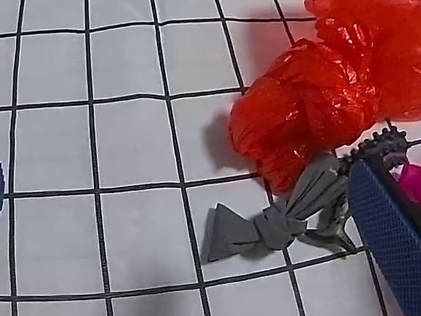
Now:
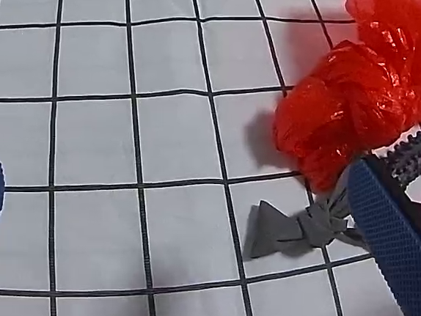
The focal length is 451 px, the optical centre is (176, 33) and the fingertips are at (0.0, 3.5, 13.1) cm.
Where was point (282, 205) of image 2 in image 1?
[238, 208]
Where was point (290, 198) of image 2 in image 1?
[247, 200]
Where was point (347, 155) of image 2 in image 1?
[304, 155]
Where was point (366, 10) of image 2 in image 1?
[324, 7]
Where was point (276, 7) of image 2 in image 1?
[237, 8]
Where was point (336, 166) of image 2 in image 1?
[294, 166]
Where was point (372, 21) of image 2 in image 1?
[328, 18]
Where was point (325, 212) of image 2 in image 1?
[281, 213]
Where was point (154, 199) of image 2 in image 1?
[110, 204]
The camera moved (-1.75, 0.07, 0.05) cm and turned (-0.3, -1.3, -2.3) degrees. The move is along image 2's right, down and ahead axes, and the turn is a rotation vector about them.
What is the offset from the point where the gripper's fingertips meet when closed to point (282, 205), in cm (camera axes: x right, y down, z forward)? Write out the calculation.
Same point in image 1: (238, 208)
Lens distortion: too large to triangulate
Estimated depth ≈ 18.7 cm
Right of the camera ≈ 4.7 cm
Down from the camera ≈ 7.7 cm
From the fingertips = (right, down, depth) - fingertips = (4.7, 7.7, 18.7) - (0.0, 3.5, 13.1) = (4.7, 4.2, 5.6) cm
Between the fingers? no
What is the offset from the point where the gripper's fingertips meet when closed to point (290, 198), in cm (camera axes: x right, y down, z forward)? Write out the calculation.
Same point in image 1: (247, 200)
Lens distortion: too large to triangulate
Estimated depth ≈ 18.9 cm
Right of the camera ≈ 5.1 cm
Down from the camera ≈ 7.4 cm
From the fingertips = (right, down, depth) - fingertips = (5.1, 7.4, 18.9) - (0.0, 3.5, 13.1) = (5.1, 3.9, 5.8) cm
Between the fingers? no
